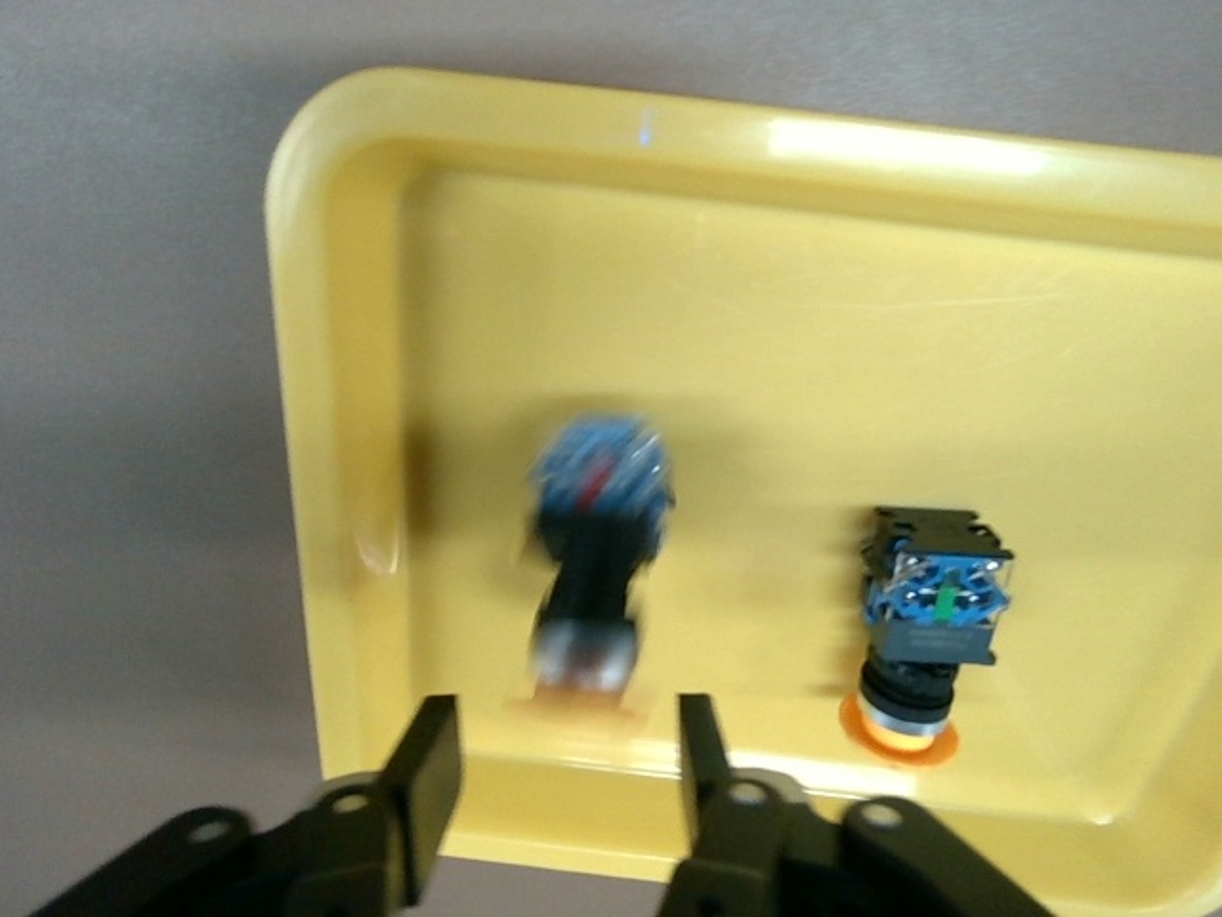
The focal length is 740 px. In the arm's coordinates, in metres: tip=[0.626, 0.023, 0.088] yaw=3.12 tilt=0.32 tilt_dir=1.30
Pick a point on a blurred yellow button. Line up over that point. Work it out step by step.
Blurred yellow button: pixel (592, 553)
Spot straight below the gripper: (590, 594)
Offset right in the picture: about 0.000 m
Offset up in the picture: about 0.011 m
Picture right, in the arm's axes = (cos(yaw), sin(yaw)) = (cos(3.12), sin(3.12)) = (-1.000, 0.022)
Picture up, in the arm's axes = (-sin(yaw), cos(yaw)) = (-0.022, -1.000)
Move = offset right * picture right + offset up * picture up = 0.000 * (-1.000, 0.022) + 0.011 * (-0.022, -1.000) = (0.000, -0.011) m
Goal = tip + move = (0.626, 0.023) + (0.000, -0.011) = (0.626, 0.012) m
Length of the move = sqrt(0.000^2 + (-0.011)^2) = 0.011 m
Lined up before the move (within 0.02 m)? 0.011 < 0.02, so yes
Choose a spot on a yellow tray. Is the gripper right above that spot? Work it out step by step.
Yellow tray: pixel (344, 384)
Spot straight below the gripper: (590, 594)
Offset right in the picture: about -0.071 m
Offset up in the picture: about 0.055 m
Picture right, in the arm's axes = (cos(yaw), sin(yaw)) = (cos(3.12), sin(3.12)) = (-1.000, 0.022)
Picture up, in the arm's axes = (-sin(yaw), cos(yaw)) = (-0.022, -1.000)
Move = offset right * picture right + offset up * picture up = -0.071 * (-1.000, 0.022) + 0.055 * (-0.022, -1.000) = (0.070, -0.057) m
Goal = tip + move = (0.626, 0.023) + (0.070, -0.057) = (0.696, -0.034) m
Length of the move = sqrt(0.070^2 + (-0.057)^2) = 0.090 m
Lined up (within 0.02 m)? 0.090 >= 0.02, so no
